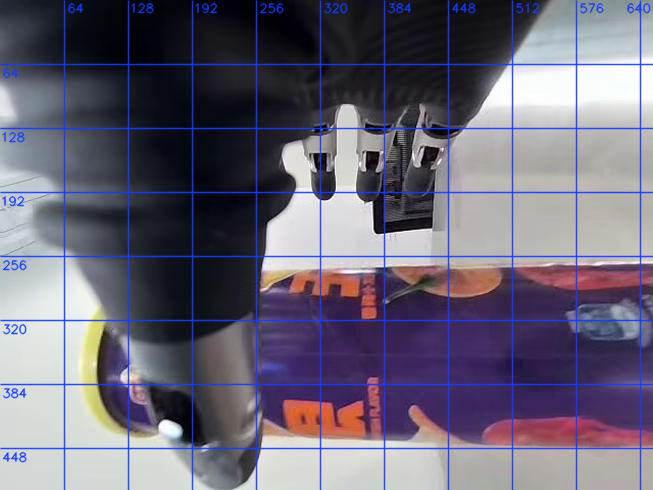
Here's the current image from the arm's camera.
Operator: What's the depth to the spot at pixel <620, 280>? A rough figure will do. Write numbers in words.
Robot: Ninety-nine millimetres.
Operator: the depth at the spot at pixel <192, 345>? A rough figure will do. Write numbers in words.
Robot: Sixty-two millimetres.
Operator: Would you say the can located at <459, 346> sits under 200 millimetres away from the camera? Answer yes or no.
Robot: Yes.
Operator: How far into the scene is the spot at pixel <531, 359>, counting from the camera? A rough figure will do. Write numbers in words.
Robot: Ninety-one millimetres.
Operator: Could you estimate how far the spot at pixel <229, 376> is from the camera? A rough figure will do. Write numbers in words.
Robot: Sixty-eight millimetres.
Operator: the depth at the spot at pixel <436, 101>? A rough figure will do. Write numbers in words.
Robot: Seventy-nine millimetres.
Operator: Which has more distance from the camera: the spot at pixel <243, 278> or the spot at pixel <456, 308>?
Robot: The spot at pixel <456, 308>.
